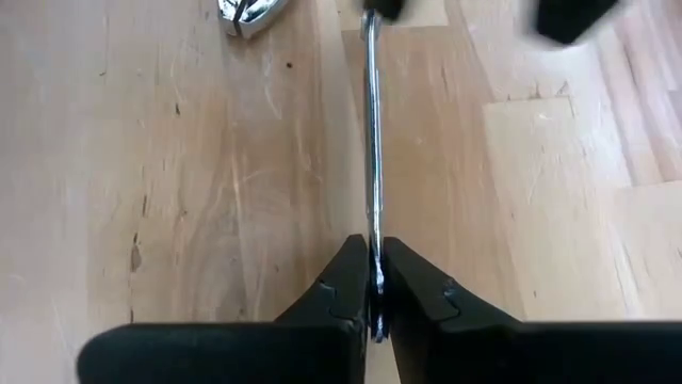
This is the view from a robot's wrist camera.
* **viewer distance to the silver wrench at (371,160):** 4 inches.
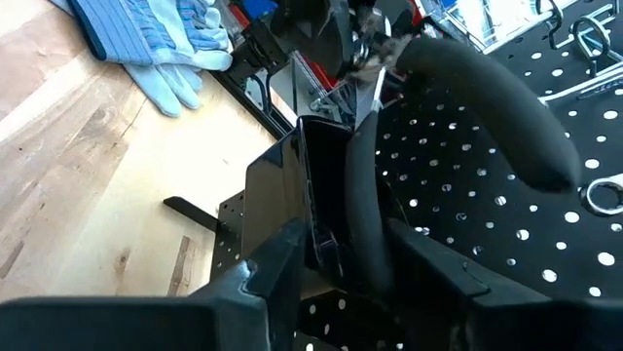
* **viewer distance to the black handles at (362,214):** 4 inches.
